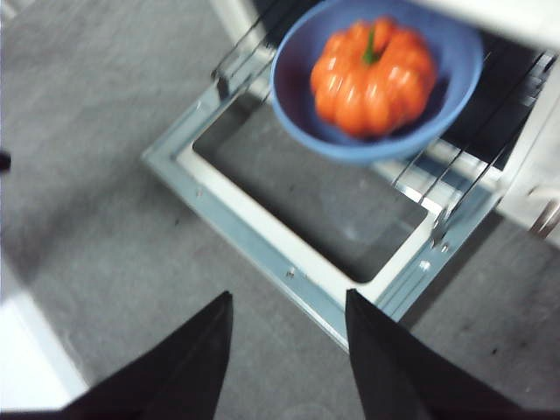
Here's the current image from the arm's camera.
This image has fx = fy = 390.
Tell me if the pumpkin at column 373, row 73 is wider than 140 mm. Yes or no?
No

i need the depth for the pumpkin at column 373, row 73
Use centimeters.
25.1

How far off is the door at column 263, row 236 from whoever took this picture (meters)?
0.336

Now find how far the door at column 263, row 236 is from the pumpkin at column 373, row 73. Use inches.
6.2

